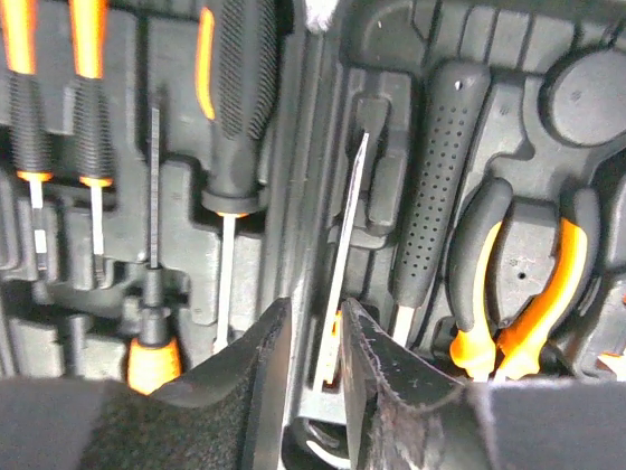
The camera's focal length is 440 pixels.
Query: I'd like the distance from the camera to the slim screwdriver located at (349, 221).
A) 18.5 centimetres
B) 10.4 centimetres
Result: A
Query: How far is the point at (214, 300) from me, looking through this camera?
A) 20.9 centimetres
B) 39.1 centimetres
Result: A
Query: Find the depth of the point at (310, 222).
A) 28.2 centimetres
B) 18.4 centimetres
Result: B
Query: closer to camera: the point at (314, 392) or the point at (518, 451)?
A) the point at (518, 451)
B) the point at (314, 392)
Result: A
Query: Distance from the point at (310, 222) to the slim screwdriver located at (349, 221)? (Unit: cm)
Result: 1.6 centimetres
Query: Measure how far the point at (518, 451) and the point at (349, 80) are from each other.
A) 7.6 centimetres
B) 15.8 centimetres
Result: B
Query: Estimate the camera's range to the point at (253, 196).
A) 5.5 centimetres
B) 12.6 centimetres
C) 19.0 centimetres
D) 8.3 centimetres
Result: C
